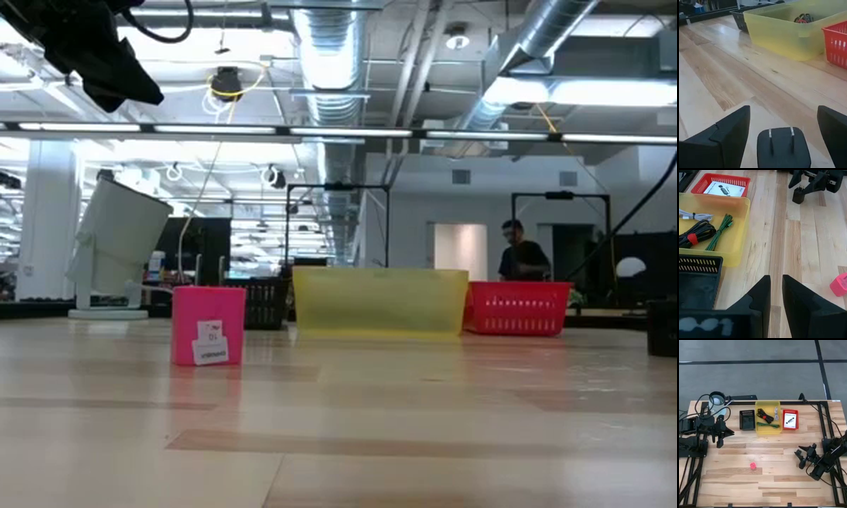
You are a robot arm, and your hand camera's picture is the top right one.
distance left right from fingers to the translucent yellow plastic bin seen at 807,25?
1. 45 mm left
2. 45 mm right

2

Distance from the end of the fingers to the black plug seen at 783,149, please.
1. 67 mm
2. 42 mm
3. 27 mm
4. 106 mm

3

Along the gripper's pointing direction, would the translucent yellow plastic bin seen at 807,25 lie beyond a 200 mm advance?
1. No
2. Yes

1

